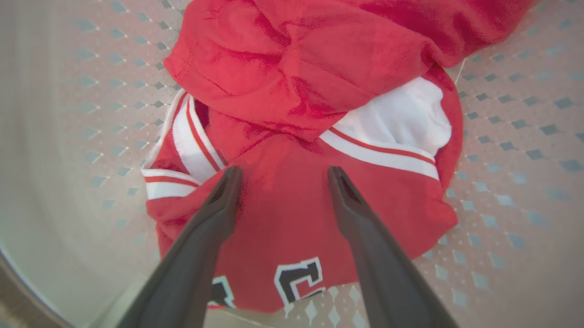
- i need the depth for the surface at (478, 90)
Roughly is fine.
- About 12 cm
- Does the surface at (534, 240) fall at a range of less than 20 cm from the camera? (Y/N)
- Y
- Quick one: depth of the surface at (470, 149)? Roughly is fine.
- About 12 cm
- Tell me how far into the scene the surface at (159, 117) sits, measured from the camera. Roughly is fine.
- About 17 cm
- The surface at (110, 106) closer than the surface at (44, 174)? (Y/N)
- N
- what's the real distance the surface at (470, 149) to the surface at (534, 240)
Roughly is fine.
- About 5 cm
